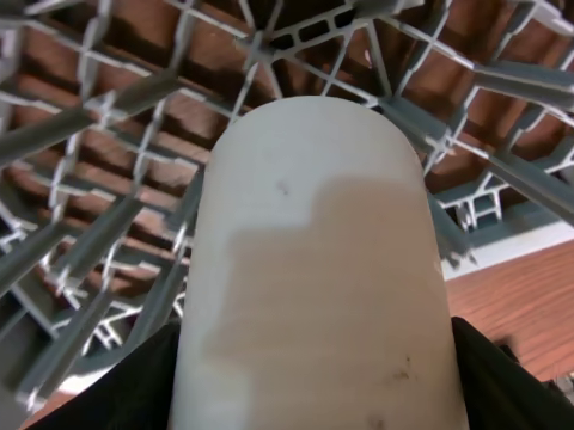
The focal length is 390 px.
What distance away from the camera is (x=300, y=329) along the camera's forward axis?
2.62 inches

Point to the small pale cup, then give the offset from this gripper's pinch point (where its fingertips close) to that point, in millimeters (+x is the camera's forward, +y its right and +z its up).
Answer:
(313, 239), offset (-21, 0, 30)

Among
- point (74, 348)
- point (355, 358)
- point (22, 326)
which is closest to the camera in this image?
point (355, 358)

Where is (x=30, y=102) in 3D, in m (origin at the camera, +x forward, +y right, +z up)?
(0.207, -0.132, 0.059)

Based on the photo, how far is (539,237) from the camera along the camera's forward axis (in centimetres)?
23.4

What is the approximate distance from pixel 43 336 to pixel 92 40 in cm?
20.8

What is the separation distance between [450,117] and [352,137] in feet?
0.543

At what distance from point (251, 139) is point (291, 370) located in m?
0.054

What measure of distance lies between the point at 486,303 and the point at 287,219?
271 mm

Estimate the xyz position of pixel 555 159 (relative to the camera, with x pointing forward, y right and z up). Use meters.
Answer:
(0.232, 0.168, 0.035)

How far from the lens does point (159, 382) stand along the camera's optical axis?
6.7cm

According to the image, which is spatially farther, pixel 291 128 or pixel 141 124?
pixel 141 124

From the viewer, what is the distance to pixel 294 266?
72 millimetres

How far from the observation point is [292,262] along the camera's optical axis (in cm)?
7.2

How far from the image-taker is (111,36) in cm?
20.9

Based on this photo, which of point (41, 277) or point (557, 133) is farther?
point (41, 277)

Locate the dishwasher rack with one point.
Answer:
(73, 131)

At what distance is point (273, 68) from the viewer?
0.688 feet

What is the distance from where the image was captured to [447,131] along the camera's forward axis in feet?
0.476
